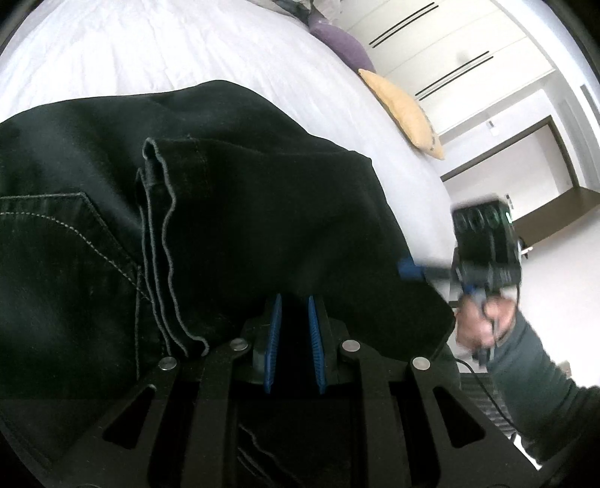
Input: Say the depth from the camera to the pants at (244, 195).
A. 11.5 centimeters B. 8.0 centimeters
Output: A
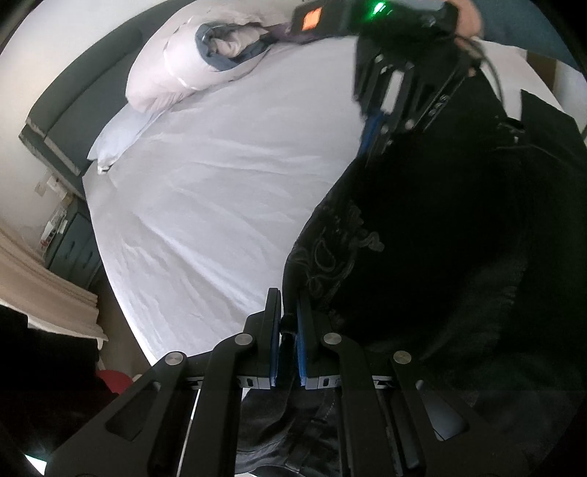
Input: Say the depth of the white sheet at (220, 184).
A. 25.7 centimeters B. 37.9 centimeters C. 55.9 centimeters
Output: B
